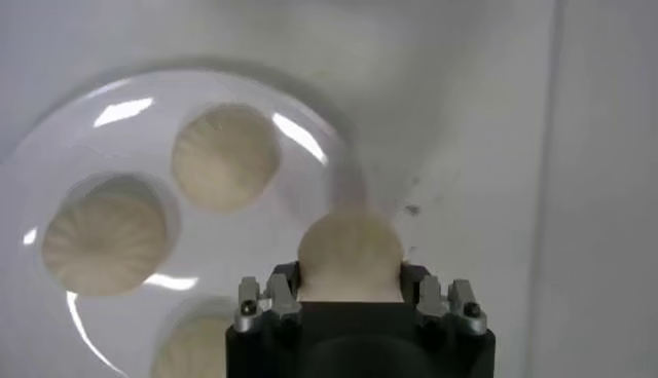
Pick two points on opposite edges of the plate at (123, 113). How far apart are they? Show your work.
True span: about 19.7 cm
Opposite edges: (53, 113), (218, 311)
Apparent span = sqrt((218 - 53)^2 + (311 - 113)^2) = 258 px
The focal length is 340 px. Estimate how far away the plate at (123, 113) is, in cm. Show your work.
Depth = focal length * true span / apparent span = 340 * 19.7 / 258 = 26.0 cm
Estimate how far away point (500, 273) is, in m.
0.357
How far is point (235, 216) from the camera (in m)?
0.293
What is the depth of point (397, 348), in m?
0.132
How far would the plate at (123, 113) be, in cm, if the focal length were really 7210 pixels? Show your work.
Depth = focal length * true span / apparent span = 7210 * 19.7 / 258 = 550.5 cm
